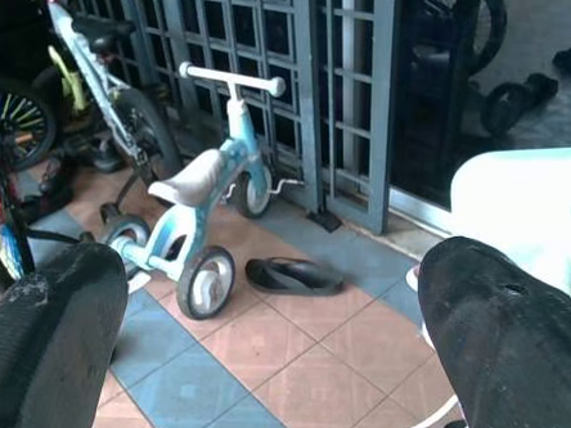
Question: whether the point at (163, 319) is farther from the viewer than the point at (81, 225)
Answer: nope

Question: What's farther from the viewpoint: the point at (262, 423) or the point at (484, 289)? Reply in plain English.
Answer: The point at (262, 423), by depth.

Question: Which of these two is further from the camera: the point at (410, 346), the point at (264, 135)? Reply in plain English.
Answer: Probably the point at (264, 135).

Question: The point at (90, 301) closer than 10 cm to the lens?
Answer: yep

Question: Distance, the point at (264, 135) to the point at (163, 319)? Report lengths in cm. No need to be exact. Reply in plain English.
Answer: Approximately 57 cm.

